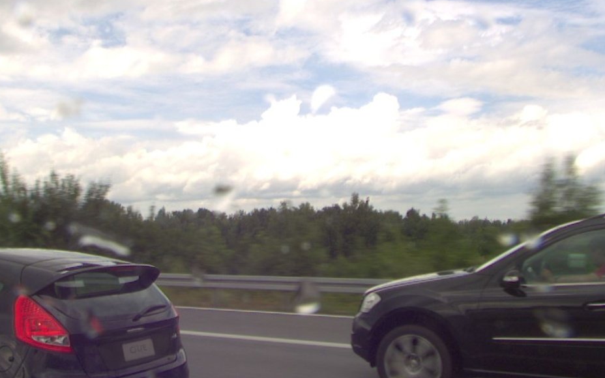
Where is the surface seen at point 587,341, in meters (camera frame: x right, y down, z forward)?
(2.33, 1.23, 5.56)

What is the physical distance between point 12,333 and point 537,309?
4351 millimetres

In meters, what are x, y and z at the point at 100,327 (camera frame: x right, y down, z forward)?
(-1.09, 0.71, 3.30)

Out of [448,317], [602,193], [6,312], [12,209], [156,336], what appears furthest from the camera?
[12,209]

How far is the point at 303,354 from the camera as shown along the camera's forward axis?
873 cm

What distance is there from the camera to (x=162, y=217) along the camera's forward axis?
28531 mm

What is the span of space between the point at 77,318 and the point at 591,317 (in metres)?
4.16

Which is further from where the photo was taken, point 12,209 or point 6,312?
point 12,209

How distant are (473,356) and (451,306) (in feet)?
1.56

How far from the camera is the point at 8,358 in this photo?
346 centimetres

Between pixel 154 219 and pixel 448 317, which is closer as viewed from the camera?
pixel 448 317

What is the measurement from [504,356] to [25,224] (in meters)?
22.4

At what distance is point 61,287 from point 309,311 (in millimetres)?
11582

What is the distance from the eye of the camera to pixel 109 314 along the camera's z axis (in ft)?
10.8

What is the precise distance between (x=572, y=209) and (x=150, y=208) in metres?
16.7

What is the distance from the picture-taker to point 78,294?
13.1 ft

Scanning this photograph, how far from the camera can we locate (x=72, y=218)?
25.6 metres

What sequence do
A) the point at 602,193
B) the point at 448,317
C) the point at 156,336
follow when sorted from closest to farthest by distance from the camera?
the point at 156,336 → the point at 448,317 → the point at 602,193

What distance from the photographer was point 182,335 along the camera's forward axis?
10.7ft

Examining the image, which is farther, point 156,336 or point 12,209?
point 12,209

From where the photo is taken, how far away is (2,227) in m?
25.1

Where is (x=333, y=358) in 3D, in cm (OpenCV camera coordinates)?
(39, 216, 848)

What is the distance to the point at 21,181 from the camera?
24.5m
